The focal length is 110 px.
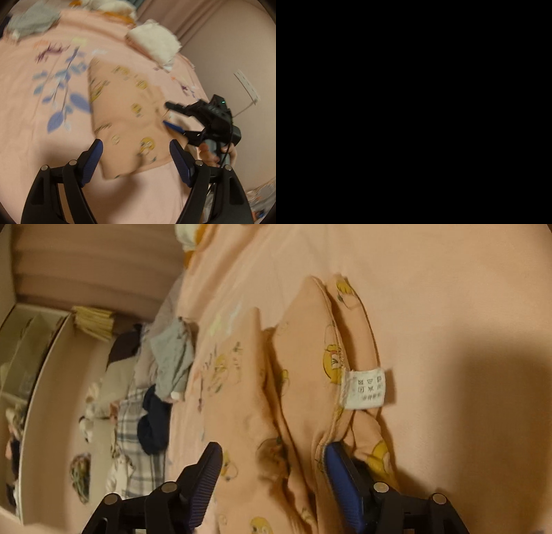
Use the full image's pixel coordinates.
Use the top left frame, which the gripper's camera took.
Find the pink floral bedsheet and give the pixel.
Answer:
[39, 120]

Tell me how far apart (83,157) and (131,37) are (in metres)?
0.54

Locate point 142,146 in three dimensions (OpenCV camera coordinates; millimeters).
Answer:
(7, 56, 168)

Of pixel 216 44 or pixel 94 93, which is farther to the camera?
pixel 216 44

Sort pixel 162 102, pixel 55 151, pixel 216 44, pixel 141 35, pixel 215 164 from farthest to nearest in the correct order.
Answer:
pixel 216 44 → pixel 141 35 → pixel 162 102 → pixel 215 164 → pixel 55 151

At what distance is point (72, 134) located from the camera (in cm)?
13.9

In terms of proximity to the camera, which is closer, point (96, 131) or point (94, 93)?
point (96, 131)

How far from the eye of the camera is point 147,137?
0.18 m

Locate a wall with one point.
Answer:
(226,40)

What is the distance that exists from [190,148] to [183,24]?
1608 millimetres

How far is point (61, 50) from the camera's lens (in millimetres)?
228

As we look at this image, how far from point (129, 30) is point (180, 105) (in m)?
0.46

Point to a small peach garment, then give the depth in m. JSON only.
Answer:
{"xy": [126, 110], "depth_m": 0.183}

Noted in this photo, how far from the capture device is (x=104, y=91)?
0.18 m

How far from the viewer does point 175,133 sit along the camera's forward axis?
234 millimetres

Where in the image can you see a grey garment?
(32,23)

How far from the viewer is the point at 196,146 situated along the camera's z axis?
0.741 feet

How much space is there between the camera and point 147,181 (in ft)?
0.50

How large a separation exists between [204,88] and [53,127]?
1.47m

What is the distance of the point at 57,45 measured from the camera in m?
0.23

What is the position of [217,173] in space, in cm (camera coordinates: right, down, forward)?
(6.5, 5.0, 6.1)
